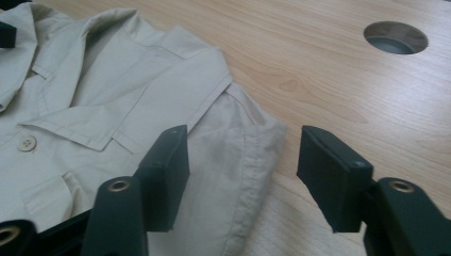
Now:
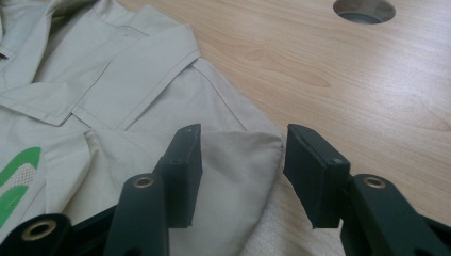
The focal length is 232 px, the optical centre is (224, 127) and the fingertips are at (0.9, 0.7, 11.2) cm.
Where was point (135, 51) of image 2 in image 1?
[171, 77]
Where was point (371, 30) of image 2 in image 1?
[405, 61]
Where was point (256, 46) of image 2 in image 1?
[290, 75]
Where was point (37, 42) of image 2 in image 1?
[74, 63]
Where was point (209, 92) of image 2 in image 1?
[242, 118]
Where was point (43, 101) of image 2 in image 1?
[84, 126]
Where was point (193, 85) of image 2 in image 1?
[229, 112]
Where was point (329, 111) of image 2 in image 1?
[368, 150]
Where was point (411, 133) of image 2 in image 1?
out of view
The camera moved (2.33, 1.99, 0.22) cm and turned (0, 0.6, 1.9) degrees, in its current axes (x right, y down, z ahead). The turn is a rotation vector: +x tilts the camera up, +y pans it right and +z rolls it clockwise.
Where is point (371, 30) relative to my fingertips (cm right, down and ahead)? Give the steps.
Match in image 1: (405, 61)
Lens distortion: small
With the camera's turn undone = (405, 61) rotated by (0, -0.6, -1.9) degrees = (399, 56)
Shift in x = 399 − 371 = 28 px
Pixels from centre = 399 − 224 = 175 px
Depth = (focal length × move right − pixels from centre × move ahead) ÷ shift = (232 × 2.33 − 175 × 0.22) ÷ 28 = (540.56 − 38.5) ÷ 28 = 502.06 ÷ 28 = 17.9 cm
Right of the camera ≈ 11.5 cm
Down from the camera ≈ -7.6 cm
Offset = (right, down, depth) − fingertips = (11.5, -7.6, 17.9) − (0.9, 0.7, 11.2) = (10.6, -8.3, 6.7) cm
Would the fingertips close on that exact spot? no
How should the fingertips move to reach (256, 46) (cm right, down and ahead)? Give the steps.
Match in image 1: (290, 75)
Lens distortion: small
With the camera's turn undone = (290, 75) rotated by (0, -0.6, -1.9) degrees = (286, 73)
Shift in x = 286 − 256 = 30 px
Pixels from centre = 286 − 224 = 62 px
Depth = (focal length × move right − pixels from centre × move ahead) ÷ shift = (232 × 2.33 − 62 × 0.22) ÷ 30 = (540.56 − 13.64) ÷ 30 = 526.92 ÷ 30 = 17.6 cm
Right of the camera = (x − centre x) × depth ÷ focal length = (256 − 224) × 17.6 ÷ 232 = 2.4 cm
Down from the camera = (y − centre y) × depth ÷ focal length = (46 − 127) × 17.6 ÷ 232 = -6.1 cm
Offset = (right, down, depth) − fingertips = (2.4, -6.1, 17.6) − (0.9, 0.7, 11.2) = (1.5, -6.8, 6.4) cm
Would the fingertips close on that exact spot? no
